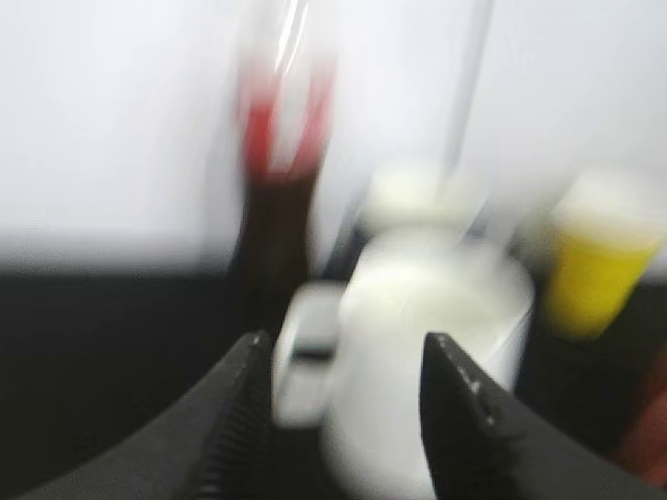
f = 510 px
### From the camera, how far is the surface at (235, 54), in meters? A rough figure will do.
The z-distance from the camera to the surface at (235, 54) is 0.36 m.

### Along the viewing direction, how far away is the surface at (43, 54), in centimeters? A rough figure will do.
The surface at (43, 54) appears at a camera distance of 35 cm.

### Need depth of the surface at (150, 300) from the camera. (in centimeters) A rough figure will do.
The surface at (150, 300) is at a depth of 38 cm.

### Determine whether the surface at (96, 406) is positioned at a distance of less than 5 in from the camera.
nope

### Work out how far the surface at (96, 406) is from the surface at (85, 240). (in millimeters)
From the surface at (96, 406) to the surface at (85, 240) it is 161 mm.

